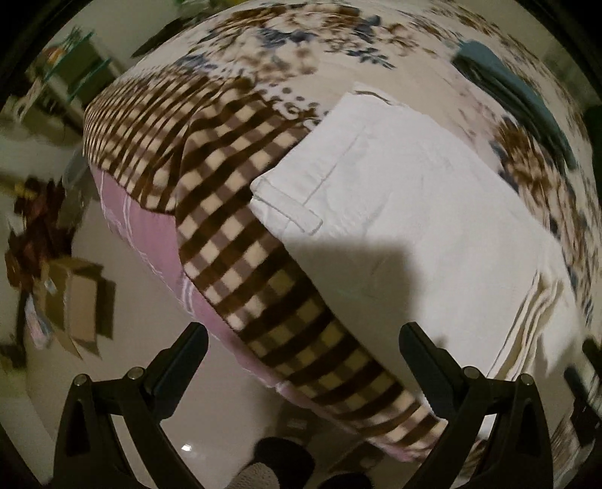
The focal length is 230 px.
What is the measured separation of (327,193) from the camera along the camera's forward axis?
17.0cm

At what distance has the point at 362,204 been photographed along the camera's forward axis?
164mm

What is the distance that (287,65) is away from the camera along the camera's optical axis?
241 millimetres

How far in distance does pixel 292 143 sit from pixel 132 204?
0.754 feet

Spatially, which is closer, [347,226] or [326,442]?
[347,226]

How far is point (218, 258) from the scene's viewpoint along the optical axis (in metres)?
0.19

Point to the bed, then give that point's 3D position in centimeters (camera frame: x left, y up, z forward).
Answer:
(233,211), at (5.8, 3.7, 19.1)

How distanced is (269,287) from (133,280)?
825 mm

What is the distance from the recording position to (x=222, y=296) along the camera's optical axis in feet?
0.60

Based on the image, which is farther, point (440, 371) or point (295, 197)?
point (295, 197)

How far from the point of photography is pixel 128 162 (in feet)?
0.78

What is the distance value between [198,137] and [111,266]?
2.915 feet

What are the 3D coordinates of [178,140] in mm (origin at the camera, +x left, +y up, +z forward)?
(143, 132, 219)

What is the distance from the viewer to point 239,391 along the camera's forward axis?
0.56 m

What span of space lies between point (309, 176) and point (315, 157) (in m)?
0.02

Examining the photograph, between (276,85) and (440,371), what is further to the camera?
(276,85)

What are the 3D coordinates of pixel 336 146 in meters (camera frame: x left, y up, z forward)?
(-0.030, 0.089, 0.175)

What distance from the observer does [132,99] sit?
265 mm
